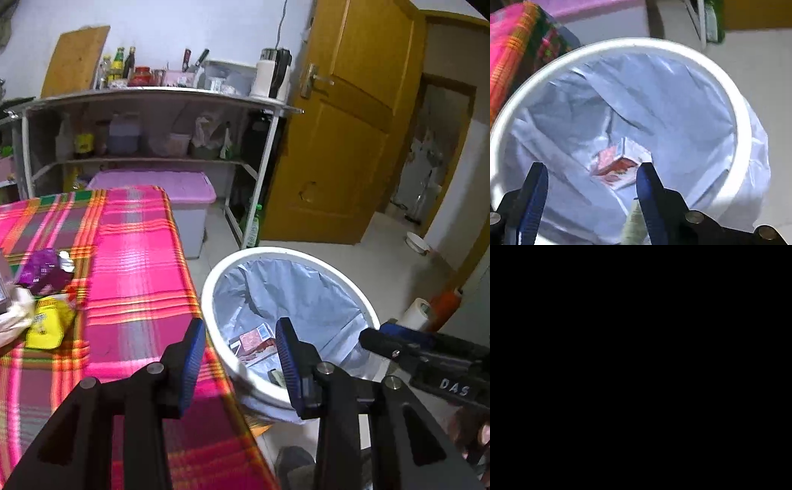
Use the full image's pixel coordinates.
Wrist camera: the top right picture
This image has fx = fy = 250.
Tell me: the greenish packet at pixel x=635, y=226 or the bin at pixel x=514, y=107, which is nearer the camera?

The bin

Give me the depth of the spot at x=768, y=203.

About 60.1 centimeters

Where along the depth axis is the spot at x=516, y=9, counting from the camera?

About 38.1 centimeters

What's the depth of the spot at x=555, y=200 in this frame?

About 25.7 centimeters

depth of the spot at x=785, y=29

About 102.7 centimeters

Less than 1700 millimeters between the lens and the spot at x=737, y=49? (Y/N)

Y

